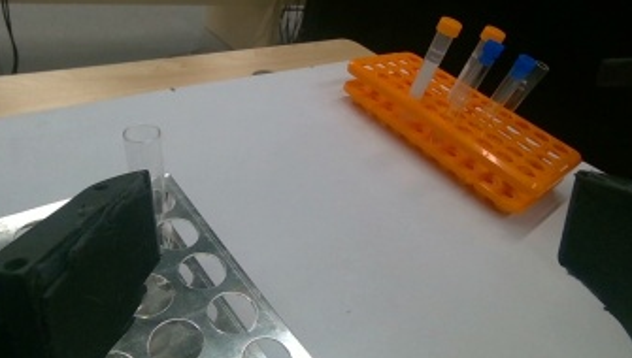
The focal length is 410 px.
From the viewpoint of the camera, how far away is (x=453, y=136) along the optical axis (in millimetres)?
394

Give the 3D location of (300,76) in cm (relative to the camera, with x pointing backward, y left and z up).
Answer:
(-51.3, 1.9, 12.9)

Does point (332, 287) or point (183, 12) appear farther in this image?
point (183, 12)

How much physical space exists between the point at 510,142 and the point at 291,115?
221 mm

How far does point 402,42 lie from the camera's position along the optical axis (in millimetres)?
1351

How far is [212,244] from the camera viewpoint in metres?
0.183

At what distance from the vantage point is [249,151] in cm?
36.4

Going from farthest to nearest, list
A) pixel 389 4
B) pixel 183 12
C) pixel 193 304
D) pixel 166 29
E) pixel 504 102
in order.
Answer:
pixel 183 12 > pixel 166 29 > pixel 389 4 > pixel 504 102 > pixel 193 304

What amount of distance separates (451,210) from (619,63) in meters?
0.198

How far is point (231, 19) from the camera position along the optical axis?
6.604ft

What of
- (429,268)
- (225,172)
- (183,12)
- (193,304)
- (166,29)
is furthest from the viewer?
(183,12)

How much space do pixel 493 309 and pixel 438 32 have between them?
0.250 m

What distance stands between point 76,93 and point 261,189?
0.736 feet

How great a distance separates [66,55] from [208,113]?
163.6 cm

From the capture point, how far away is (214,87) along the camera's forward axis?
436 millimetres

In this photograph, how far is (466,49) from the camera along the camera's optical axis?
1.174 metres

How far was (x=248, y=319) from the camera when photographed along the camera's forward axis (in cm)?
15.9

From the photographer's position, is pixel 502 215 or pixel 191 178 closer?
pixel 191 178

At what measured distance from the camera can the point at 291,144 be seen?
39.1 cm

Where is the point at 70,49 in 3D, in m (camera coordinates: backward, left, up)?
(-1.706, 1.039, 0.548)

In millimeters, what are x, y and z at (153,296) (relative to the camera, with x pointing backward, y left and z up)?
(-155, 62, -45)

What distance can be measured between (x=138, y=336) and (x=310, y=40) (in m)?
1.478

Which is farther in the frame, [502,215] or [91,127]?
[502,215]
